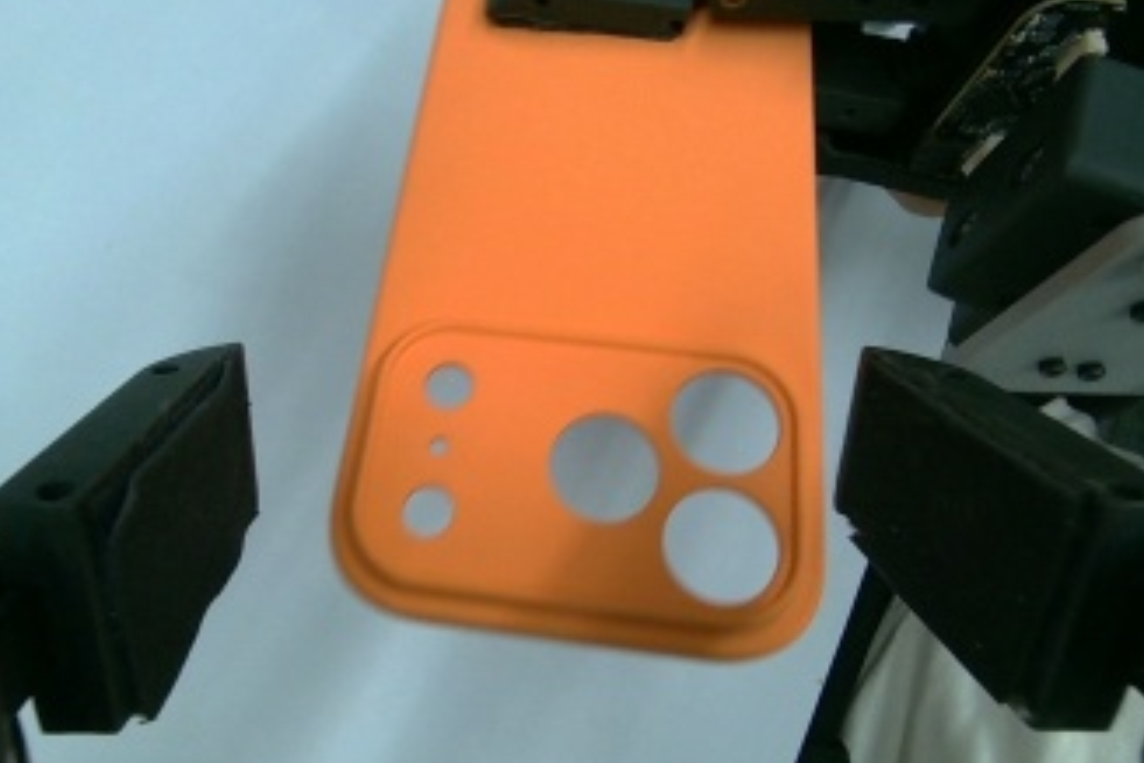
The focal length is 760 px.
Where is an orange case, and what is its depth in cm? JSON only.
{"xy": [599, 264], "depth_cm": 12.8}
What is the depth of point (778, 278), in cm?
12.6
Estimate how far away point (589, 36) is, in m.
0.146
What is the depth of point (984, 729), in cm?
25.7
